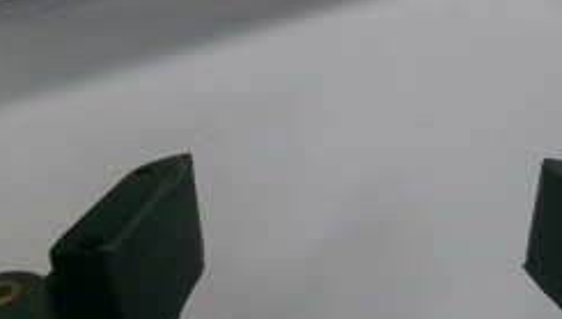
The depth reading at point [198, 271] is 0.106 m.
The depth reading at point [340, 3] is 0.236 m.
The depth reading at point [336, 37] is 0.221 m.
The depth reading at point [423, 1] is 0.246 m.
